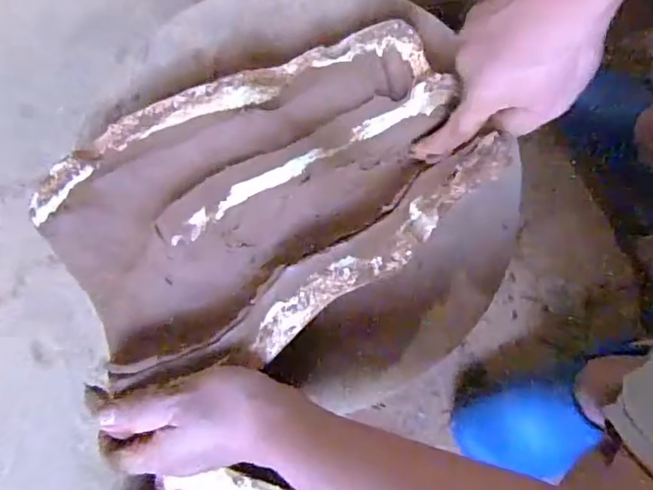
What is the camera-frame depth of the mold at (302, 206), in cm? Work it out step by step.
Edge pixels: (103, 330), (512, 143)
Real size across the view ≈ 35.9 cm
Size in pixels = √((512 - 103)² + (330 - 143)²) = 450 px
Focal length ≈ 540 px
Depth = focal length × real size / size in pixels = 540 × 35.9 / 450 = 43.1 cm
